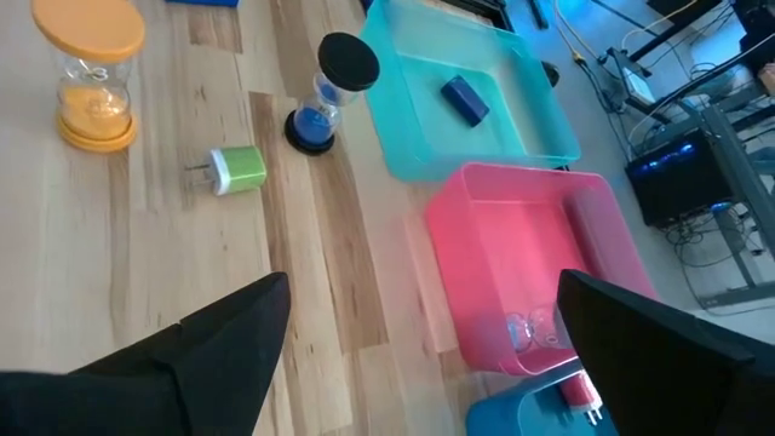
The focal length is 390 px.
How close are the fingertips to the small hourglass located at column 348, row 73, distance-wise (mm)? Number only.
210

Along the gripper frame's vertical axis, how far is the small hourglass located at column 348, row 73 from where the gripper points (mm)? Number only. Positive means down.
-55

